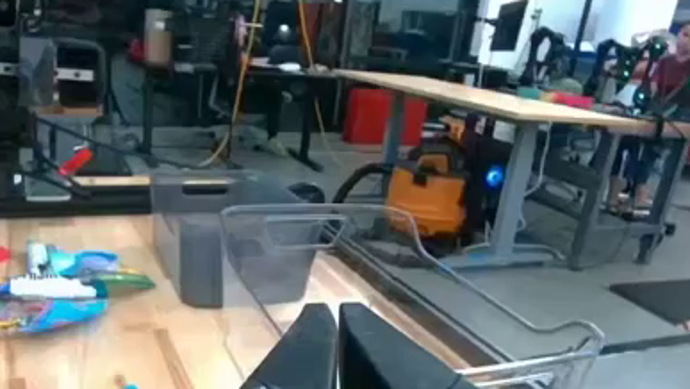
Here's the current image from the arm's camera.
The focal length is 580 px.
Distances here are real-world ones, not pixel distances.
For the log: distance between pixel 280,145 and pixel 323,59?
2.3 feet
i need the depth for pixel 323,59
13.8 feet
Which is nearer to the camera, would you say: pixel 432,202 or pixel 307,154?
pixel 432,202
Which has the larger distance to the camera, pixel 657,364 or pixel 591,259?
pixel 591,259
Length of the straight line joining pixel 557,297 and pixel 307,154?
6.5 feet
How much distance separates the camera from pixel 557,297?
9.1 feet
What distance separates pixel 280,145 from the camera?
14.4 feet
